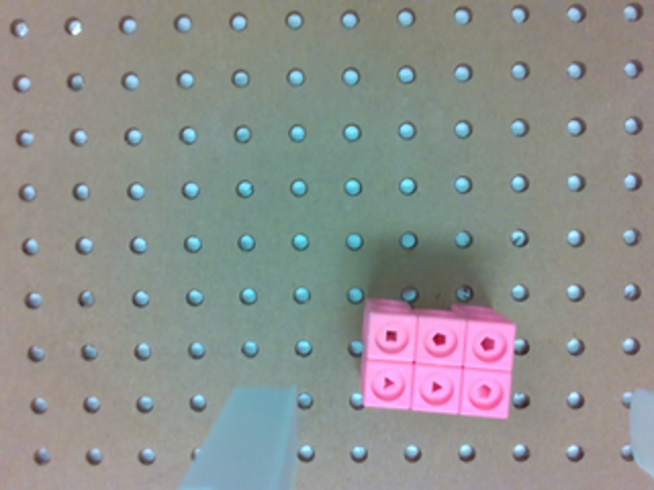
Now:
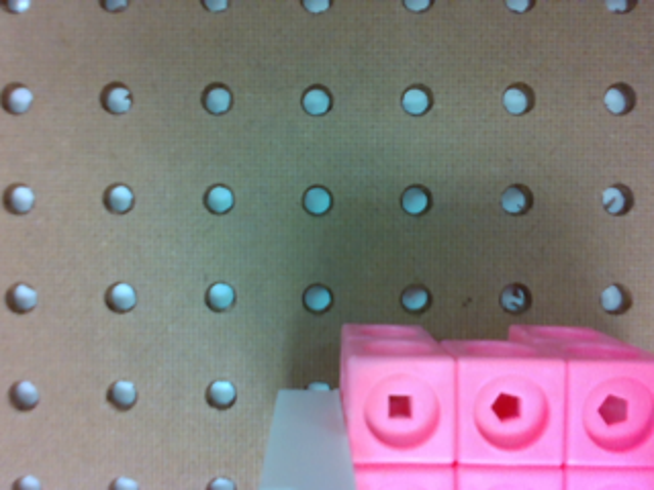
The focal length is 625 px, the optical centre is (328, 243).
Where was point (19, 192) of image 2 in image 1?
[192, 240]
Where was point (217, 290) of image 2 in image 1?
[300, 291]
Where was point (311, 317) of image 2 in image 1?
[352, 305]
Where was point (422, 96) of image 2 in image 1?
[410, 184]
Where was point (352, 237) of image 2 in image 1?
[374, 262]
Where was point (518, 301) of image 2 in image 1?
[466, 294]
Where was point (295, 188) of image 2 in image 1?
[342, 235]
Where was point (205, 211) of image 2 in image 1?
[293, 249]
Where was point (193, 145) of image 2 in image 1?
[286, 213]
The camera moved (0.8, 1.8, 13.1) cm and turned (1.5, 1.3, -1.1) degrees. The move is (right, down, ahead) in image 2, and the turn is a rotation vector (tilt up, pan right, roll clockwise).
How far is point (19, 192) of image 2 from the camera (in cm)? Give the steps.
Same point in image 1: (192, 240)
Lens distortion: small
Corrected for the turn = (192, 240) rotated by (-1.5, -1.3, 1.1) degrees = (177, 254)
Disparity in x = 177 - 19 = 158 px
Pixels from centre = 177 - 328 = -151 px
Depth = (focal length * move right - pixels from centre * move ahead) / disparity = (625 * 0.8 - (-151) * 13.1) / 158 = (500 - (-1978.1)) / 158 = 2478.1 / 158 = 15.7 cm
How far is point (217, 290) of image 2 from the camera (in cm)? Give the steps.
Same point in image 1: (300, 291)
Lens distortion: small
Corrected for the turn = (300, 291) rotated by (-1.5, -1.3, 1.1) degrees = (285, 307)
Disparity in x = 285 - 217 = 68 px
Pixels from centre = 285 - 328 = -43 px
Depth = (focal length * move right - pixels from centre * move ahead) / disparity = (625 * 0.8 - (-43) * 13.1) / 68 = (500 - (-563.3)) / 68 = 1063.3 / 68 = 15.6 cm
